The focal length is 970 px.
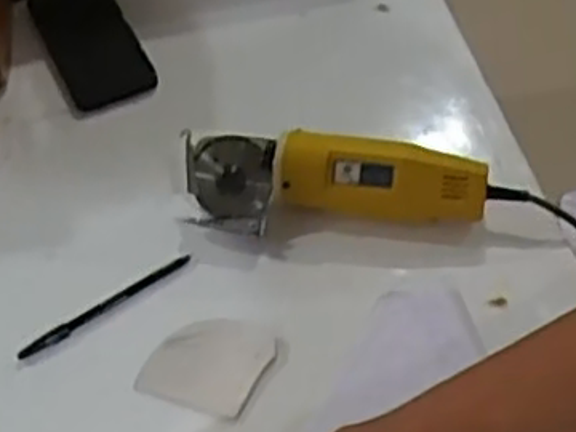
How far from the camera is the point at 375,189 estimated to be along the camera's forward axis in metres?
0.763

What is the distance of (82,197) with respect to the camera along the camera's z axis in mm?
855

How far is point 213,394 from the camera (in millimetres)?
701

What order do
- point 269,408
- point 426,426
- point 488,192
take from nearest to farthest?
point 426,426 → point 269,408 → point 488,192

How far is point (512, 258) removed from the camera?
753mm

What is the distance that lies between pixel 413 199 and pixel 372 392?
0.159 meters

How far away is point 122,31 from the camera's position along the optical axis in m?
0.963

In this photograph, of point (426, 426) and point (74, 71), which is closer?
point (426, 426)

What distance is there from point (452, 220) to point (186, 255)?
21.4 centimetres

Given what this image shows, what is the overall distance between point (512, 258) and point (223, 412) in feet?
0.834

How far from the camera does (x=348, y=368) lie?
70.7cm

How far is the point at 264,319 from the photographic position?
0.738 meters

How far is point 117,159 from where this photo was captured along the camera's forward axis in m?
0.896

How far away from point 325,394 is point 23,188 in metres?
0.338

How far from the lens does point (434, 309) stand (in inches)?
28.72

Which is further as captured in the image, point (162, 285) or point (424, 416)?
point (162, 285)

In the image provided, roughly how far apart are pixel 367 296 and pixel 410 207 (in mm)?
82

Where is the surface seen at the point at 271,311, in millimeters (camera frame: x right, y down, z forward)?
(-12, 73, 741)

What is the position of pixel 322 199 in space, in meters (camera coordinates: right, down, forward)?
(0.027, -0.013, 0.767)

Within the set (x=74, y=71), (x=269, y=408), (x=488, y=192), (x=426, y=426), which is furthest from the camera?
(x=74, y=71)

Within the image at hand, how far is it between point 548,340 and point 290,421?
0.802 ft

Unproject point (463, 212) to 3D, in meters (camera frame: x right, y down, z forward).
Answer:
(0.139, -0.003, 0.762)

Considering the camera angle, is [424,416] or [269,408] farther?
[269,408]
